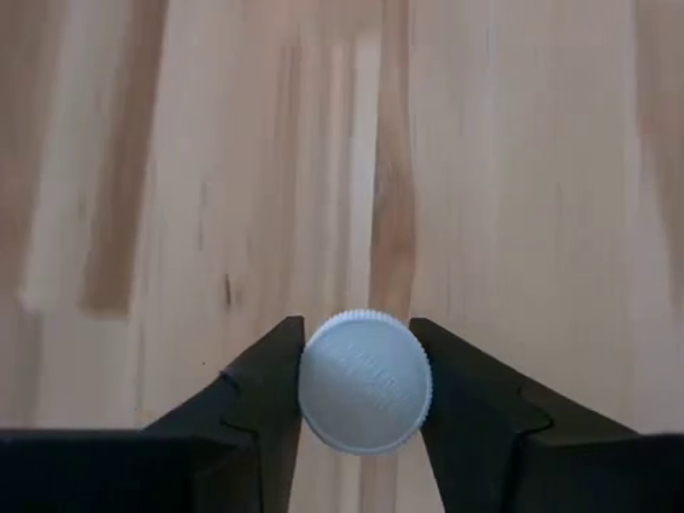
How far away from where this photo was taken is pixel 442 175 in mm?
176

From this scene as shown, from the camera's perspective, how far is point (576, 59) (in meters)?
0.181

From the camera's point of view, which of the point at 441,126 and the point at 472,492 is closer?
the point at 472,492

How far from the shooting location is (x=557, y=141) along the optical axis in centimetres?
17.6

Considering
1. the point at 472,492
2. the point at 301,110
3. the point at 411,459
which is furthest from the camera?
the point at 301,110

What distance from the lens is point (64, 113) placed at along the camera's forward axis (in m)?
0.186

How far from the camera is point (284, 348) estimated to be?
85 mm

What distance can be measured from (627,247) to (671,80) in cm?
6.7

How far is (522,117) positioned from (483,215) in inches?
1.62

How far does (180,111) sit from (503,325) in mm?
150

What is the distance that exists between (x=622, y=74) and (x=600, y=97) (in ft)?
0.041

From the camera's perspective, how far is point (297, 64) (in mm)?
185

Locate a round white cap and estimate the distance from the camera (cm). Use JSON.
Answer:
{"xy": [362, 384], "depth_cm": 8.8}

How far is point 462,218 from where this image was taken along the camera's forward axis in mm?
174

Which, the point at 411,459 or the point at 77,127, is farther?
the point at 77,127

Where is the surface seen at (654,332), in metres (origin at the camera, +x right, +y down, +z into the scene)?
(0.110, 0.027, 0.165)

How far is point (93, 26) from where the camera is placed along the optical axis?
0.191 metres

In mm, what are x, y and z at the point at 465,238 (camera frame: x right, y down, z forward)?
(45, -7, 172)
